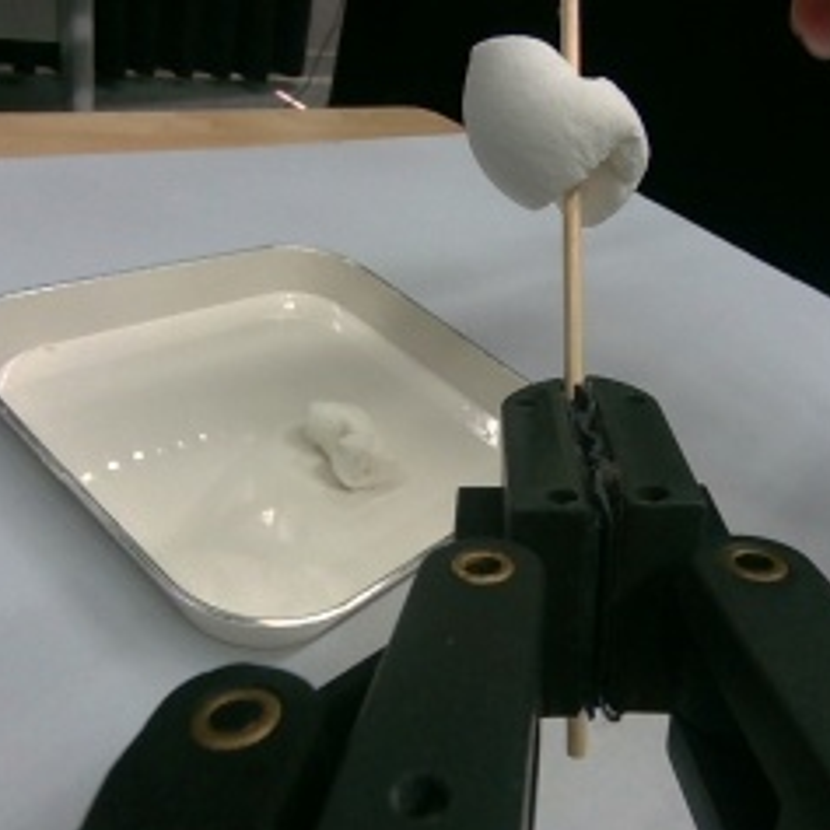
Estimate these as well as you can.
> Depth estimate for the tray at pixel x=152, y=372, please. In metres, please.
I'd estimate 0.250 m.
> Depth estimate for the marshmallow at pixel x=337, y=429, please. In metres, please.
I'd estimate 0.248 m.
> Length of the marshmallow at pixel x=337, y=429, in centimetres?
around 3.4 cm
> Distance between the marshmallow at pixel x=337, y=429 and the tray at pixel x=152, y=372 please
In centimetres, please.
I'd say 6.5 cm.
